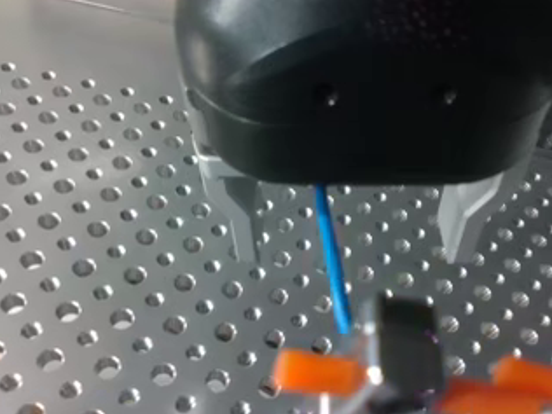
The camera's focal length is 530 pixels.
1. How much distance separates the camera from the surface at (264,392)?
20.5 centimetres.
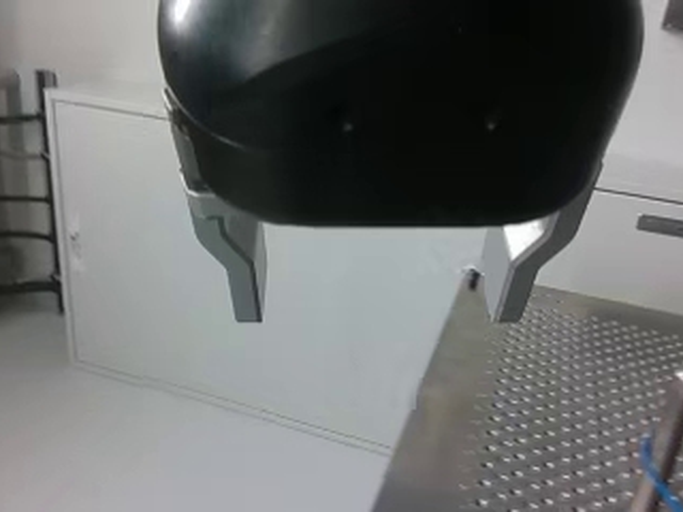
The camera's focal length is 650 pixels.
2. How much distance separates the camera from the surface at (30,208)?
181.8 centimetres.
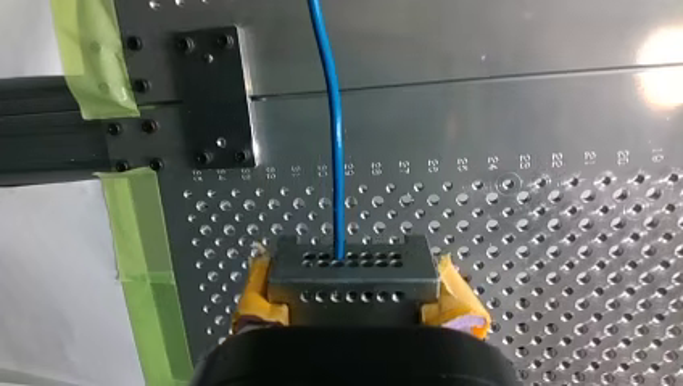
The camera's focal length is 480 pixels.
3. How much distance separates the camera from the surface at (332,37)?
32.7 centimetres.
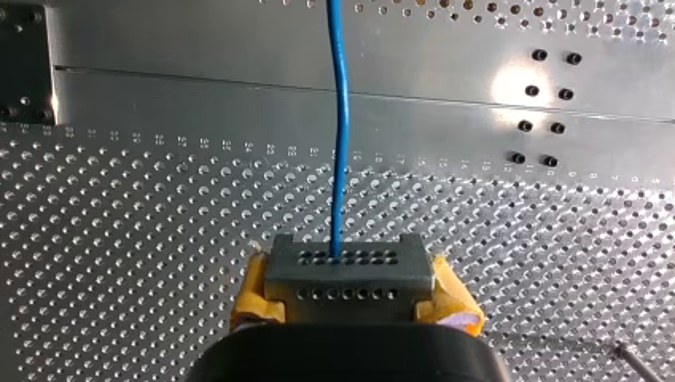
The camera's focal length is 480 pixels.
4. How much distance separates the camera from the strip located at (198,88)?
42.1 centimetres.
